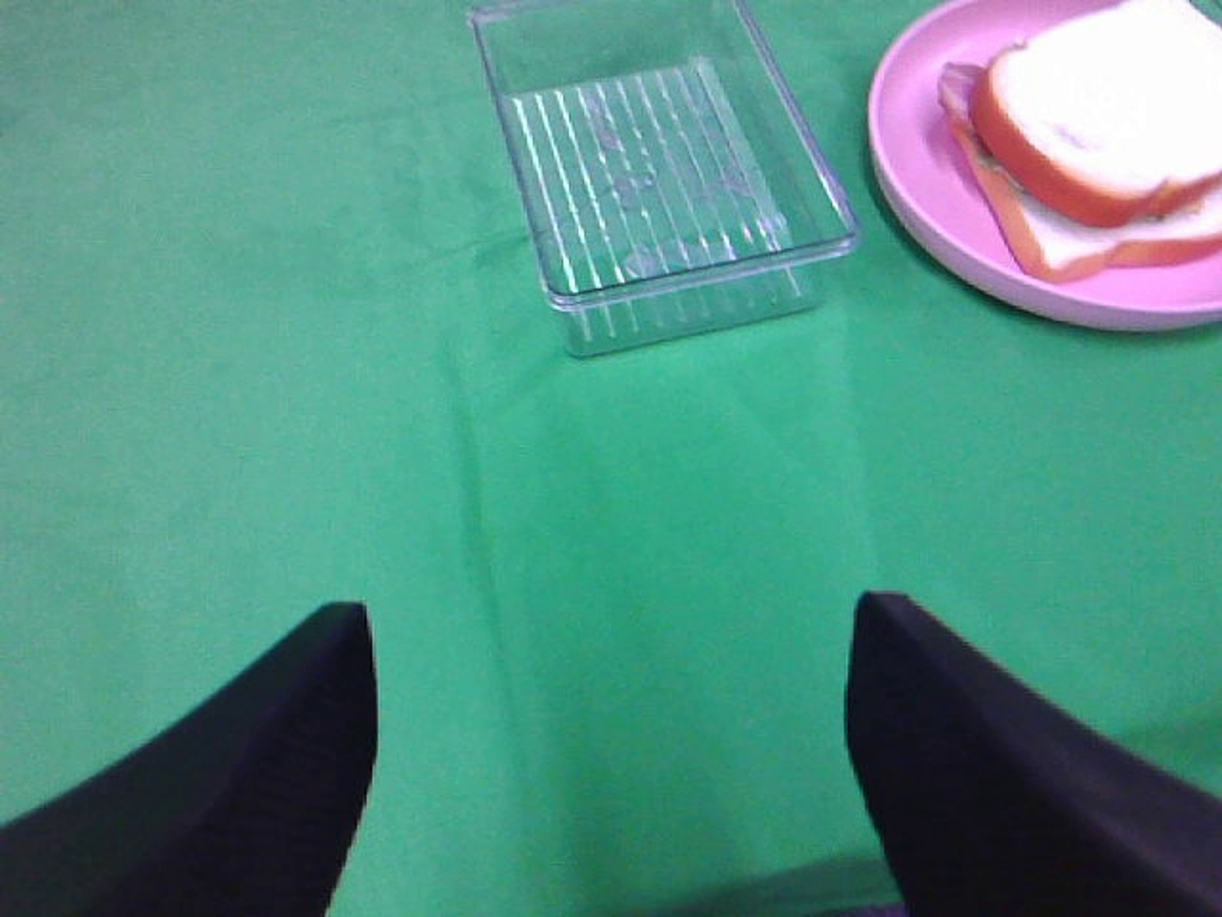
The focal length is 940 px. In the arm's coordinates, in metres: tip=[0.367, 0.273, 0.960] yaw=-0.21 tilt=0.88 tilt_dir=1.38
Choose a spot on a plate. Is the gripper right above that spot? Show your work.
Plate: at (898, 134)
Spot straight below the gripper: (607, 841)
Gap right in the image ≈ 0.142 m
Gap up in the image ≈ 0.320 m
Image right, in the arm's axes = (cos(yaw), sin(yaw)) = (cos(-0.21), sin(-0.21)) = (0.978, -0.208)
Image up, in the arm's axes = (-sin(yaw), cos(yaw)) = (0.208, 0.978)
Move = gap right * image right + gap up * image up = 0.142 * (0.978, -0.208) + 0.320 * (0.208, 0.978) = (0.205, 0.283) m
New position = tip + move = (0.367, 0.273) + (0.205, 0.283) = (0.572, 0.556) m
Length of the move = sqrt(0.205^2 + 0.283^2) = 0.349 m
Lined up (within 0.02 m)? 0.349 >= 0.02, so no
